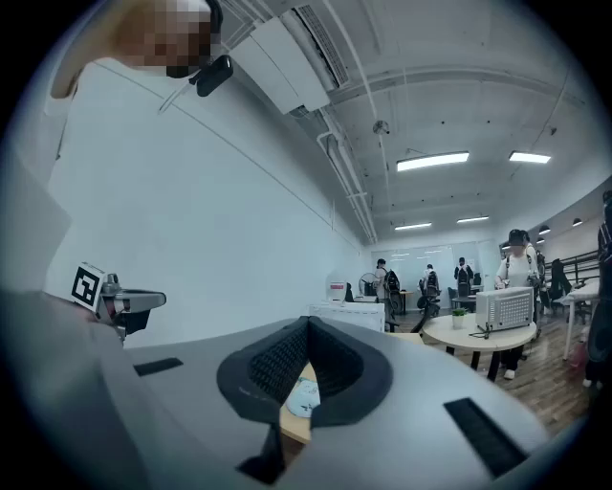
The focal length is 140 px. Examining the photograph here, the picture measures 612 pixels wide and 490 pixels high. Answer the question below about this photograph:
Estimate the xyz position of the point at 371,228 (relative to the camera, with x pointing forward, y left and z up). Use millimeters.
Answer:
(4344, -2016, 562)

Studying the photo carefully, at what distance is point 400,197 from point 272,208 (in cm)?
460.9

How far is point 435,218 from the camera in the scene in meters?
4.49

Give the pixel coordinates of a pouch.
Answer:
(302, 400)

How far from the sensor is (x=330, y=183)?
9.659ft

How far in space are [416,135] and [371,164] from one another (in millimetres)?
1192

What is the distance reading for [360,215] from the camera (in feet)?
11.29

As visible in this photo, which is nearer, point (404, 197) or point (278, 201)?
point (278, 201)

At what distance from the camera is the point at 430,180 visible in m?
3.13

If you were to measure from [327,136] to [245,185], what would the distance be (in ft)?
4.90

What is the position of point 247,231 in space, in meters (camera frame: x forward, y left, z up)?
(1.057, 0.467, 0.114)

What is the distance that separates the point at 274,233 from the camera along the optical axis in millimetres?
1333

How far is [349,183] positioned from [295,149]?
1114mm

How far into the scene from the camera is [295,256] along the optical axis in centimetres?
160.1

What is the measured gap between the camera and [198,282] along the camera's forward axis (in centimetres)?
70.2

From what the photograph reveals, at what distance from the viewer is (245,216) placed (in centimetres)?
104.7

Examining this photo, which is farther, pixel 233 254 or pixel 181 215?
pixel 233 254

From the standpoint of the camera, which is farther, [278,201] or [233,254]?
[278,201]
